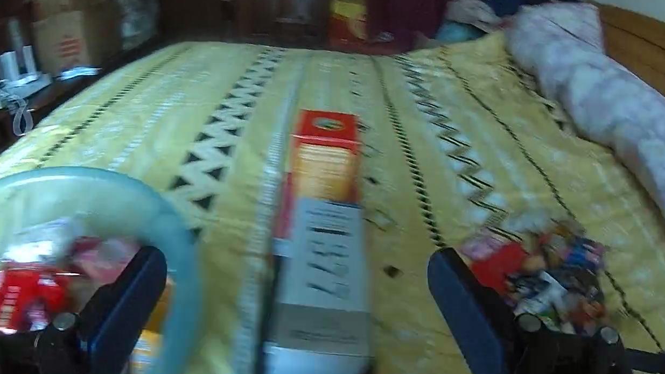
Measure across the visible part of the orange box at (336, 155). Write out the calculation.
Actual span ≈ 7.4 cm
Endpoints: (295, 154), (359, 157)
Span in the image = √((359 − 295)² + (157 − 154)²) = 64 px
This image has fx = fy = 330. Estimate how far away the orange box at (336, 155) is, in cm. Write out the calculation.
Depth = focal length × actual span ÷ span in the image = 330 × 7.4 ÷ 64 = 38.2 cm
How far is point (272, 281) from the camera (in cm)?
37.6
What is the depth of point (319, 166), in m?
0.386
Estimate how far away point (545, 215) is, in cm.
43.2
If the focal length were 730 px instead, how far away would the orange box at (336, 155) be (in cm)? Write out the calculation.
Depth = focal length × actual span ÷ span in the image = 730 × 7.4 ÷ 64 = 84.4 cm
